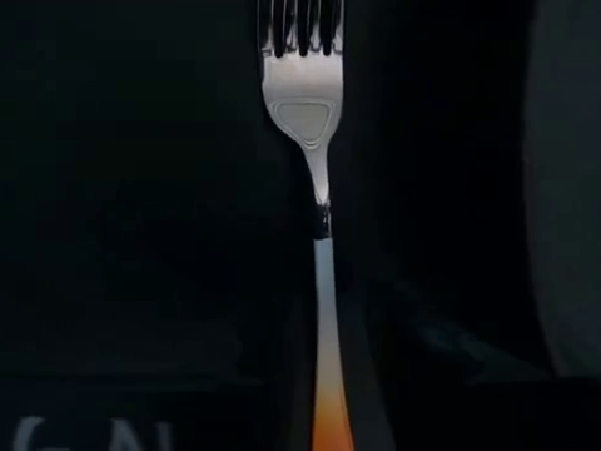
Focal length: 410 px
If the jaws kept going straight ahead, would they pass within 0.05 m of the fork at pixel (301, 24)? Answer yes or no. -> no
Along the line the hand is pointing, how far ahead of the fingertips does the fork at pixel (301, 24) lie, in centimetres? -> 0.9
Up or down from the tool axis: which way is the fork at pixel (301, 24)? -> up
